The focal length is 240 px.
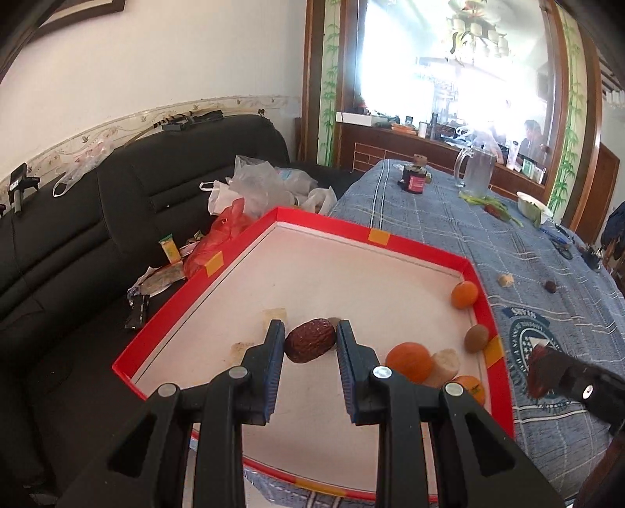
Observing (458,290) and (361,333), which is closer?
(361,333)

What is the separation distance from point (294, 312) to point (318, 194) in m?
0.854

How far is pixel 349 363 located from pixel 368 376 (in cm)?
1.0

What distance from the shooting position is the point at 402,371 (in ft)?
0.444

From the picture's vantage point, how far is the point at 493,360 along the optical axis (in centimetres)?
14.9

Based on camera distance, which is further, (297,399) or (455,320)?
(455,320)

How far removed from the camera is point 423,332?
0.631 ft

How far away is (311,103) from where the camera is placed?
1287mm

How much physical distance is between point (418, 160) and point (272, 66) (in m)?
1.356

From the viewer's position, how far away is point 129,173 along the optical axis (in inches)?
25.17

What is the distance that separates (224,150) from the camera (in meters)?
0.964

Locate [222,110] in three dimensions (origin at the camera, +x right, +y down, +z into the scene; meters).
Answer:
(-0.483, -0.846, 1.065)

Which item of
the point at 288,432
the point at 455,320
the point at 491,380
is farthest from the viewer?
the point at 455,320

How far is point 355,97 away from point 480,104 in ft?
2.474

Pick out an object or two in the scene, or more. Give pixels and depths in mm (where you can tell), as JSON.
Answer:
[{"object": "dark brown date", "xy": [311, 340], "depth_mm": 111}, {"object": "red-rimmed white tray", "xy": [426, 250], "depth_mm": 269}, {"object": "kiwi", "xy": [477, 338], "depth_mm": 166}, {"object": "dark jar", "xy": [414, 178], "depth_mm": 488}, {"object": "glass pitcher", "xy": [475, 172]}, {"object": "black sofa", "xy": [98, 219]}]

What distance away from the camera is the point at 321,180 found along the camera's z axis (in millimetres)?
1164

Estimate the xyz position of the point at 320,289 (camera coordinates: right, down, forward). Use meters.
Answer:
(0.009, 0.023, 0.223)

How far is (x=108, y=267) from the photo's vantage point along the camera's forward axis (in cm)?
59.7
